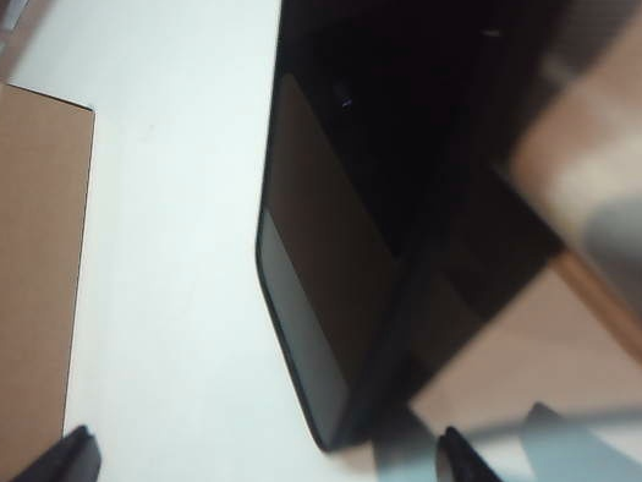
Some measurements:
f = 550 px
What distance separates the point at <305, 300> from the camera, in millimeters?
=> 160 millimeters.
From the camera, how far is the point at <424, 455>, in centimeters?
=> 15.0 centimeters.
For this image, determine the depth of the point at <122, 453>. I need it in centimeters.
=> 28.8 centimeters.
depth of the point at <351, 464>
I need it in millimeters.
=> 169 millimeters.
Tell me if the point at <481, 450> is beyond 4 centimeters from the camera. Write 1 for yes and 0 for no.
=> 1
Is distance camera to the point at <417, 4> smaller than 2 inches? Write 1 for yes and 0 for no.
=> 0
